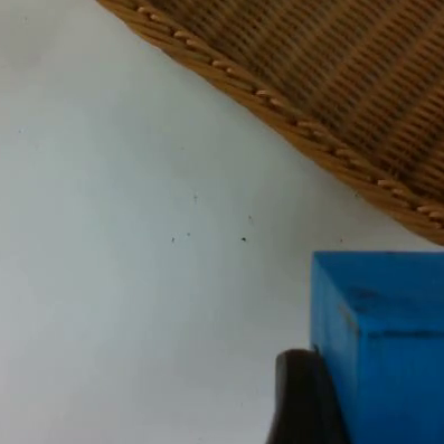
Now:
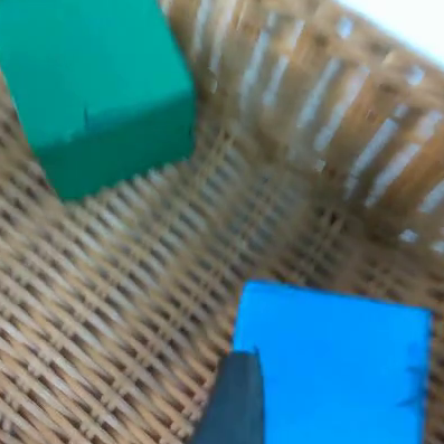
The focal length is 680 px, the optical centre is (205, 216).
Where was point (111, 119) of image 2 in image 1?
out of view
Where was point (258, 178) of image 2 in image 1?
out of view
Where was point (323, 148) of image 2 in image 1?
out of view
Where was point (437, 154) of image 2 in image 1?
out of view
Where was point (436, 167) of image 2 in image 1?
out of view
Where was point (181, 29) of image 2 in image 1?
out of view
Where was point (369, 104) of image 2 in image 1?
out of view
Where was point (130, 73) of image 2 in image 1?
out of view
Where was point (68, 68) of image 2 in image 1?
out of view
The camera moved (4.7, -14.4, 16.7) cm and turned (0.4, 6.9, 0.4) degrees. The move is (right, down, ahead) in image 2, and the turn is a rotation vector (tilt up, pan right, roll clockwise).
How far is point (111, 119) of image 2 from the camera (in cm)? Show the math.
Same point in image 1: out of view, so can't triangulate
Depth ≈ 19.4 cm
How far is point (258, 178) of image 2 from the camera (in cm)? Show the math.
Same point in image 1: out of view, so can't triangulate
Depth ≈ 24.5 cm
